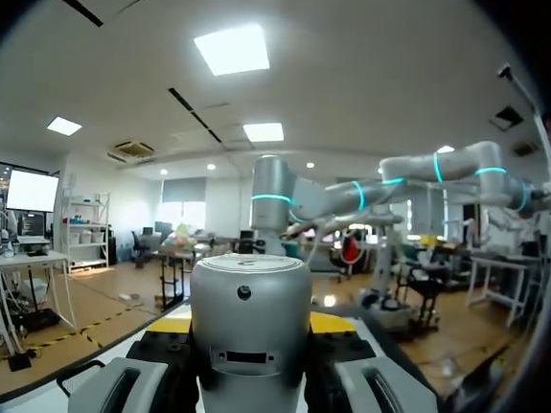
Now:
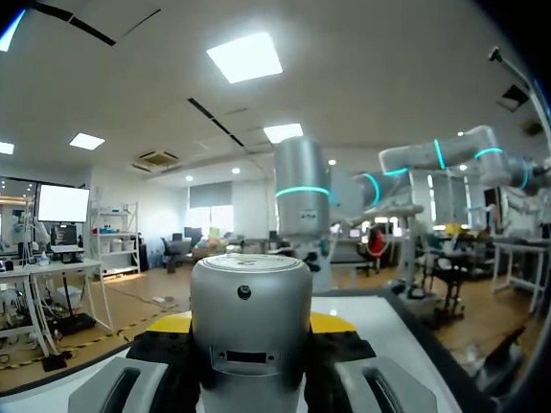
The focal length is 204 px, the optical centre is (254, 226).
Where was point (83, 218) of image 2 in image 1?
[51, 208]
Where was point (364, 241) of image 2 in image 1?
[337, 247]
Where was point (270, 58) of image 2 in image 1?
[259, 53]
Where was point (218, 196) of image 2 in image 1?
[192, 192]
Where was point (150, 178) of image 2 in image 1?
[125, 169]
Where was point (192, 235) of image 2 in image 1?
[162, 230]
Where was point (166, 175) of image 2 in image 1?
[141, 167]
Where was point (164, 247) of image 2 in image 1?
[134, 241]
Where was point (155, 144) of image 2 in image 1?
[132, 134]
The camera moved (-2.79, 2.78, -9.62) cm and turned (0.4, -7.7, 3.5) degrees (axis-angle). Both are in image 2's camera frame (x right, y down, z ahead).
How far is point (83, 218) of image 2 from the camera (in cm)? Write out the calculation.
Match in image 1: (51, 208)
Lens distortion: too large to triangulate
Estimated depth: about 159.1 cm
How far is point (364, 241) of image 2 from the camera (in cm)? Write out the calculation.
Match in image 1: (337, 247)
Lens distortion: too large to triangulate
Estimated depth: about 432.7 cm
